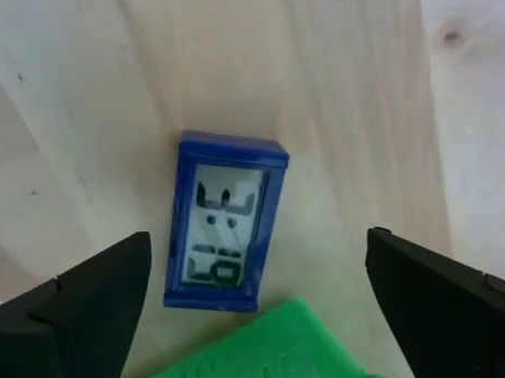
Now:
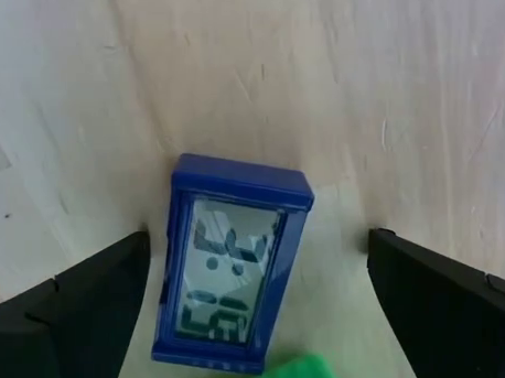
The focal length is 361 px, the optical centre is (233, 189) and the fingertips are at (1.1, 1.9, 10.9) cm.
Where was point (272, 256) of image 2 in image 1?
[259, 209]
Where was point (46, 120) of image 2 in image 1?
[70, 109]
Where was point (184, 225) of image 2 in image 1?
[189, 185]
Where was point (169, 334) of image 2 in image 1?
[177, 283]
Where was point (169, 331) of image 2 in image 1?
[177, 280]
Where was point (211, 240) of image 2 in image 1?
[210, 199]
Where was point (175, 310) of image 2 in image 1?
[182, 261]
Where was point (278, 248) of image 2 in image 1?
[263, 202]
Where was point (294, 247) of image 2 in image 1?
[276, 201]
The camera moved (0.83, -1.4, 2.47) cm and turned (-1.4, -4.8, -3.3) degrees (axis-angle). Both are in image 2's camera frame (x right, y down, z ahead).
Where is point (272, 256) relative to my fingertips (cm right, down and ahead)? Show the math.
Match in image 1: (259, 209)
Lens distortion: small
With the camera's turn undone = (259, 209) rotated by (1.4, 4.8, 3.3) degrees = (289, 203)
Shift in y = 203 - 256 = -53 px
Pixels from centre = 203 - 189 = 14 px
Depth = (focal length * move down - pixels from centre * move ahead) / shift = (361 * (-1.4) - 14 * 2.47) / (-53) = (-505.4 - 34.58) / (-53) = -539.98 / (-53) = 10.2 cm
Right of the camera = (x - centre x) * depth / focal length = (272 - 233) * 10.2 / 361 = 1.1 cm
Down from the camera = (y - centre y) * depth / focal length = (256 - 189) * 10.2 / 361 = 1.9 cm
Offset = (right, down, depth) - fingertips = (1.1, 1.9, 10.2) - (1.1, 1.9, 10.9) = (0.0, 0.0, -0.7) cm
Between the fingers? yes
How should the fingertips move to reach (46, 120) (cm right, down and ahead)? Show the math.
Match in image 1: (70, 109)
Lens distortion: small
With the camera's turn undone = (70, 109) rotated by (1.4, 4.8, 3.3) degrees = (109, 94)
Shift in x = 109 - 46 = 63 px
Pixels from centre = 109 - 233 = -124 px
Depth = (focal length * move right - pixels from centre * move ahead) / shift = (361 * 0.83 - (-124) * 2.47) / 63 = (299.63 - (-306.28)) / 63 = 605.91 / 63 = 9.6 cm
Right of the camera = (x - centre x) * depth / focal length = (46 - 233) * 9.6 / 361 = -5.0 cm
Down from the camera = (y - centre y) * depth / focal length = (120 - 189) * 9.6 / 361 = -1.8 cm
Offset = (right, down, depth) - fingertips = (-5.0, -1.8, 9.6) - (1.1, 1.9, 10.9) = (-6.1, -3.7, -1.3) cm
Between the fingers? no
